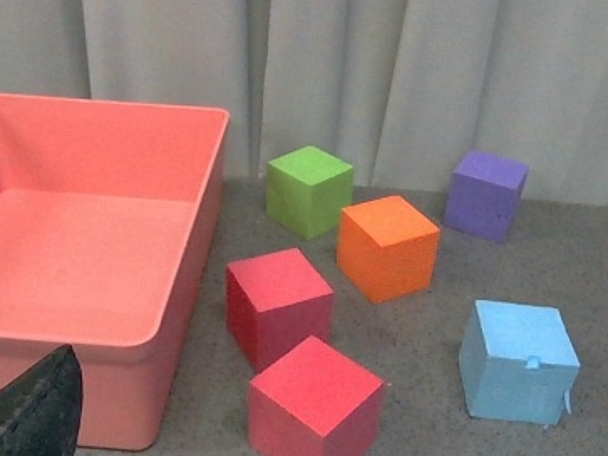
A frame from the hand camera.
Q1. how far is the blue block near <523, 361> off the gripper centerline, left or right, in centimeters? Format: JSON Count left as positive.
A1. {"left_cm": -14}

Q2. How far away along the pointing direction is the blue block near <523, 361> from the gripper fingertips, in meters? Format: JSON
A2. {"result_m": 0.26}

